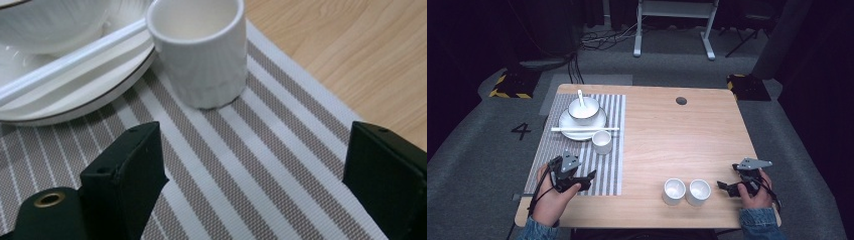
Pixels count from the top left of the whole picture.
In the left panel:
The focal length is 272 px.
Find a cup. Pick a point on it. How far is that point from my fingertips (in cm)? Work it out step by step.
Where the fingertips would meet: pixel (250, 138), depth ~ 10.8 cm
Cup: pixel (200, 53), depth ~ 16.6 cm
Ahead = object depth - fingertip depth = 16.6 - 10.8 = 5.8 cm
Right of the fingertips ~ -2.8 cm
Down from the fingertips ~ -5.5 cm
Total distance = sqrt(ahead**2 + right**2 + down**2) = sqrt(5.8**2 + (-2.8)**2 + (-5.5)**2) = 8.5 cm
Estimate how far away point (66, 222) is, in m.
0.06
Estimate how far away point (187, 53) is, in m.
0.17
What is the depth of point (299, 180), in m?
0.18
